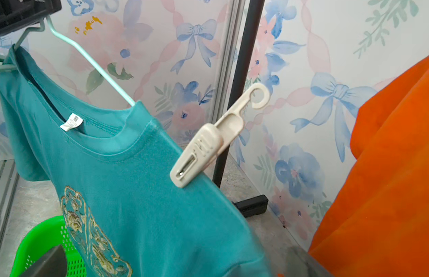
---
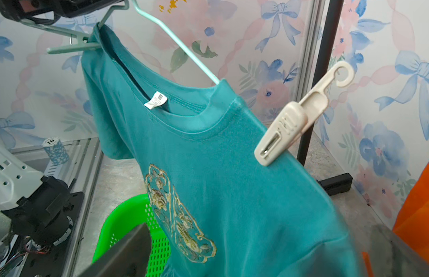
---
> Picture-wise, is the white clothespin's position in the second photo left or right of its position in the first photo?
right
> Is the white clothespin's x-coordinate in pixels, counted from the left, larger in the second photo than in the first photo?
yes
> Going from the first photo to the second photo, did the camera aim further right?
no
